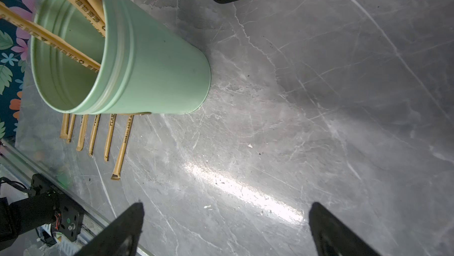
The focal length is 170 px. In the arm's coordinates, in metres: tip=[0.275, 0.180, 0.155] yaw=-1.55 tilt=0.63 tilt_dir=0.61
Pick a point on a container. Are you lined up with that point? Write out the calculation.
Container: at (154, 74)
Spot straight below the gripper: (261, 161)
Error right in the picture ≈ -0.079 m
Error up in the picture ≈ 0.088 m
Picture right, in the arm's axes = (cos(yaw), sin(yaw)) = (cos(-1.55), sin(-1.55)) = (0.021, -1.000)
Picture up, in the arm's axes = (-sin(yaw), cos(yaw)) = (1.000, 0.021)
Move = error right × picture right + error up × picture up = -0.079 × (0.021, -1.000) + 0.088 × (1.000, 0.021) = (0.086, 0.081) m
Goal = tip + move = (0.275, 0.180) + (0.086, 0.081) = (0.361, 0.261) m
Length of the move = √(0.086² + 0.081²) = 0.118 m
Lined up (within 0.02 m)? 0.118 ≥ 0.02, so no
